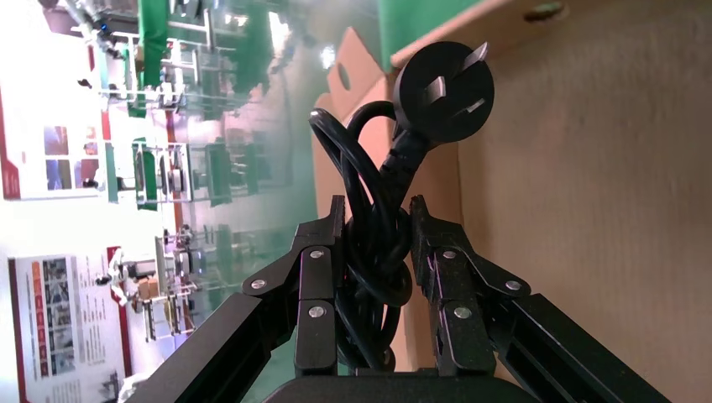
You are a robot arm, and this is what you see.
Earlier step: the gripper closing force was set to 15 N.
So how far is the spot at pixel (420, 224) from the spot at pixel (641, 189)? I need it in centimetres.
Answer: Just about 12.7 centimetres.
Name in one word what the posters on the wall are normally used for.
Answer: Information
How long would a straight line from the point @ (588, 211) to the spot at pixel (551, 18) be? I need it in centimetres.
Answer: My estimate is 11.0 centimetres.
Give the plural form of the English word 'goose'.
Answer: Geese
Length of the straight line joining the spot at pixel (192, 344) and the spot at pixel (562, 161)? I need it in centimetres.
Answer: About 21.3 centimetres apart.
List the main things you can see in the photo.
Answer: Gripper, black cable, cardboard, wall posters, metal equipment
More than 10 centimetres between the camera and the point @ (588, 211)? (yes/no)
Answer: yes
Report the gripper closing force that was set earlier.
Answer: 15 N
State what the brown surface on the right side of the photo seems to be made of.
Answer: It seems to be made of cardboard.
